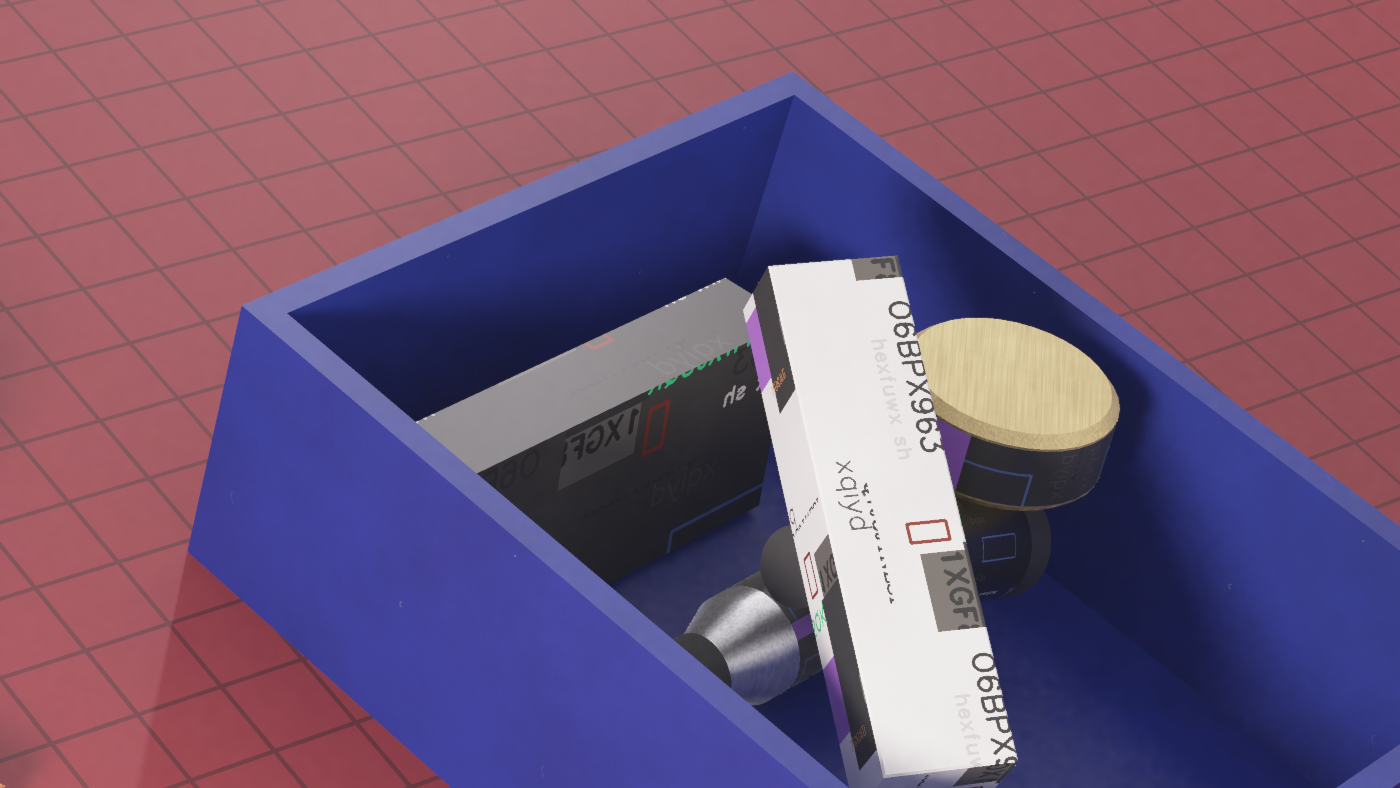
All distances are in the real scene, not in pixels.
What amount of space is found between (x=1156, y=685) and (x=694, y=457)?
0.672ft

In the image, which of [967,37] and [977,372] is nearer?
[977,372]

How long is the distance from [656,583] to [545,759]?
0.164 m

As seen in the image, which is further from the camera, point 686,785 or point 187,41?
point 187,41

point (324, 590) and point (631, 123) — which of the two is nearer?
point (324, 590)

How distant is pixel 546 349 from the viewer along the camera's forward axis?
1.669 m

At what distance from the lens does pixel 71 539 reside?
157.1cm

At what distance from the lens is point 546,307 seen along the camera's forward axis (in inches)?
64.91

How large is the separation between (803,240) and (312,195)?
21.1 centimetres

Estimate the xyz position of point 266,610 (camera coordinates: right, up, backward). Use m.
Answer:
(-0.160, -0.080, -1.560)

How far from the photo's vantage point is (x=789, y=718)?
158.6 centimetres

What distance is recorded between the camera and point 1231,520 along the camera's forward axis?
1.612 metres

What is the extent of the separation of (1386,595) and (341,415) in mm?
396

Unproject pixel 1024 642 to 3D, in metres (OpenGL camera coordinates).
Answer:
(0.127, -0.097, -1.652)

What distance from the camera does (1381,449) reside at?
181.2cm

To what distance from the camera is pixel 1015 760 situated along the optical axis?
144.0 centimetres

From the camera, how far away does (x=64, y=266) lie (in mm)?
1693
